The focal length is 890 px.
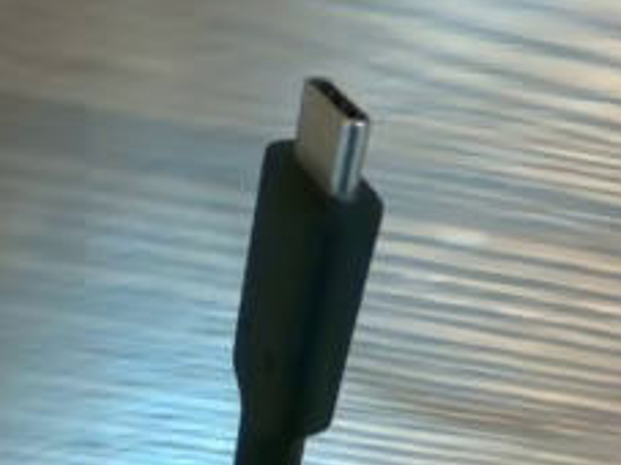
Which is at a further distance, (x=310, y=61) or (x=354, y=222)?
(x=310, y=61)

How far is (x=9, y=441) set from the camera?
167 mm

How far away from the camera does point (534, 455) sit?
0.596 ft

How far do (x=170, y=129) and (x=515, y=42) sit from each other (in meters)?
0.06

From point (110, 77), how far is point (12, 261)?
0.04 m

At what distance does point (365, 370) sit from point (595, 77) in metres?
0.07

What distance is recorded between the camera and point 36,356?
16.1cm

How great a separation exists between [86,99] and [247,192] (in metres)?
0.03

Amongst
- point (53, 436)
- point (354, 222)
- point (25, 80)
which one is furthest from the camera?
point (53, 436)

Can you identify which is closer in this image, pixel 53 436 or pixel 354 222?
pixel 354 222

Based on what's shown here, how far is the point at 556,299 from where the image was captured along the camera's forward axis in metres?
0.17

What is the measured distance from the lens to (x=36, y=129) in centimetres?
14.5

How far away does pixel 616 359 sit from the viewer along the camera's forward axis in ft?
0.57

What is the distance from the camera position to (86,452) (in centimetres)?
17.0

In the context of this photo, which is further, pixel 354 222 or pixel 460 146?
pixel 460 146

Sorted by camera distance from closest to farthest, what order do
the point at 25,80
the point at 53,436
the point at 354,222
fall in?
the point at 354,222, the point at 25,80, the point at 53,436

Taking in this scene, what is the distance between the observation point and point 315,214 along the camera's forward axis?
0.250 feet

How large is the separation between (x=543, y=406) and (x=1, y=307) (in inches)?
4.13

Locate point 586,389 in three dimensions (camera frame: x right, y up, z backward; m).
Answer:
(0.054, -0.031, -0.177)

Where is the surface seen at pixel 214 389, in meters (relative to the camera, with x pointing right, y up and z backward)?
(-0.018, -0.030, -0.168)

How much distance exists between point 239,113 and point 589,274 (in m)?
0.07

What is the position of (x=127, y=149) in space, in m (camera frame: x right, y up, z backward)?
(-0.031, 0.014, -0.148)

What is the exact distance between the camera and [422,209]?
0.520ft
